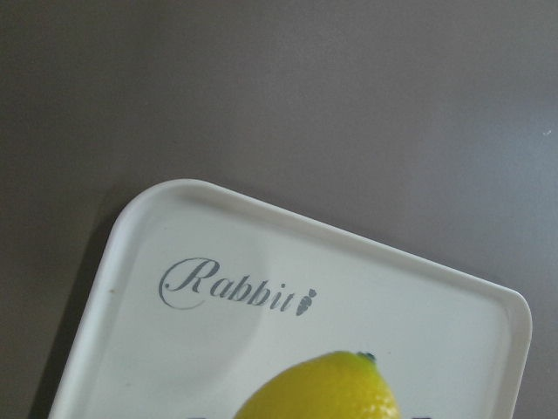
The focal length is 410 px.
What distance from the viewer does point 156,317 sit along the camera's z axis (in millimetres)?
195

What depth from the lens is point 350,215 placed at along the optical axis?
0.801 ft

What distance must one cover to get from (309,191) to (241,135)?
50 millimetres

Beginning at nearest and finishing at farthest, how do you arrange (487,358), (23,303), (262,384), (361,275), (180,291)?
(23,303), (180,291), (262,384), (361,275), (487,358)

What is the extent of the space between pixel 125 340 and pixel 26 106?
11.1cm

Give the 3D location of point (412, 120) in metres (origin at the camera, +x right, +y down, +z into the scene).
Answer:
(0.086, -0.059, 0.262)

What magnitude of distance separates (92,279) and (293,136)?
0.124m

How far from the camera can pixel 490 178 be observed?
298 millimetres

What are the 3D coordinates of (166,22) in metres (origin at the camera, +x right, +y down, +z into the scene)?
(-0.054, -0.090, 0.193)

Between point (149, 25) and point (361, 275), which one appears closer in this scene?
point (149, 25)

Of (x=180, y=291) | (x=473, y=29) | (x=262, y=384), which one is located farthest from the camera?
(x=473, y=29)

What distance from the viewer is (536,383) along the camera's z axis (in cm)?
33.4

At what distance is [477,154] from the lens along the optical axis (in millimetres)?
290

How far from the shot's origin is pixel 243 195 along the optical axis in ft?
0.693

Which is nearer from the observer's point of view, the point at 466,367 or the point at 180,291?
the point at 180,291

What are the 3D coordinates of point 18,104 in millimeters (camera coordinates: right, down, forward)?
(-109, -45, 169)

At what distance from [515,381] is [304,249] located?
22.1 cm

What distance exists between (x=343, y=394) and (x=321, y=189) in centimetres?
11.0

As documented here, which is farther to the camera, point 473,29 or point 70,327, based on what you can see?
point 473,29

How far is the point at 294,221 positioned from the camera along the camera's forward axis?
223 mm

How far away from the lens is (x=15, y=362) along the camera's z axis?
172 mm

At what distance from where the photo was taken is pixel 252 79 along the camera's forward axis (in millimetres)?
213

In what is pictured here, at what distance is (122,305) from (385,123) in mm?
182
